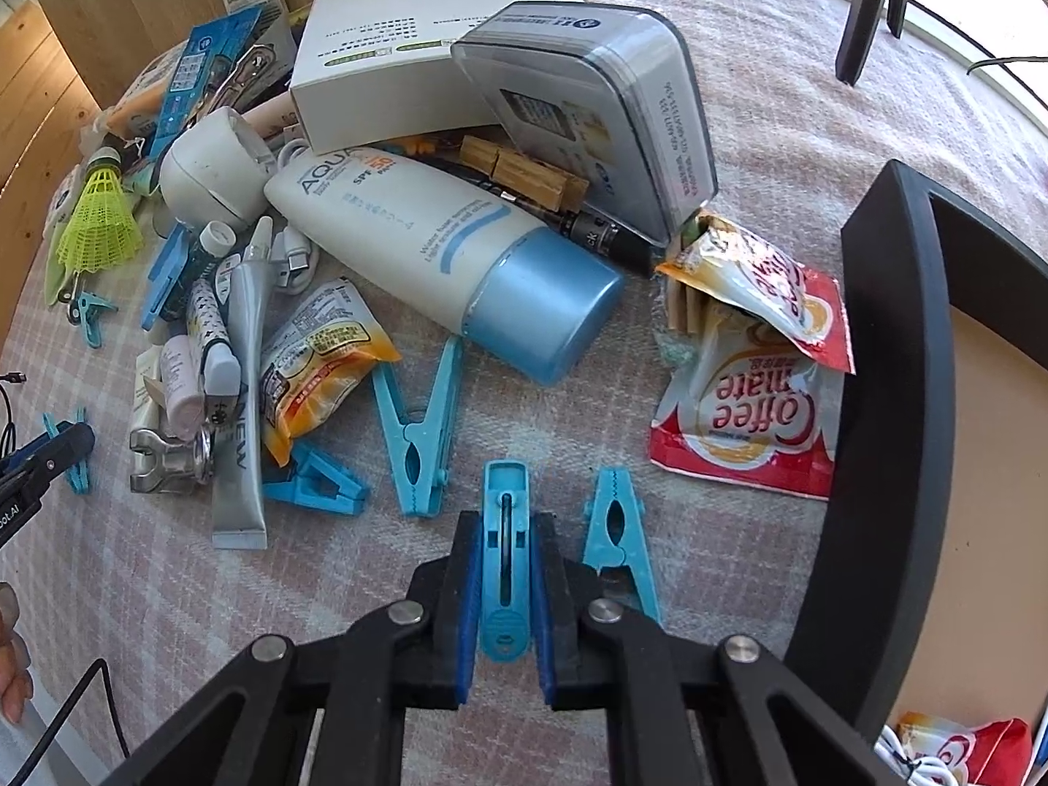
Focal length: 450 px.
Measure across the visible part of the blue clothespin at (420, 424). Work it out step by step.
Real span ≈ 2.2 cm
Endpoints: (381, 420), (453, 428)
Span in pixels = sqrt((453 - 381)^2 + (428 - 420)^2) = 72 px
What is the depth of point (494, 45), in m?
0.08
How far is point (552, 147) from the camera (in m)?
0.12
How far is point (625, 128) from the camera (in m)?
0.08
